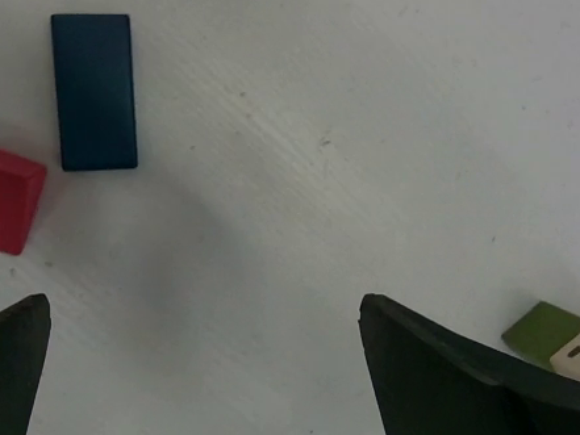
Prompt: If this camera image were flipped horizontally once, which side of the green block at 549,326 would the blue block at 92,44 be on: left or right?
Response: Right.

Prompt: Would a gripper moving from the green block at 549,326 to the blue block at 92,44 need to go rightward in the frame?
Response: No.

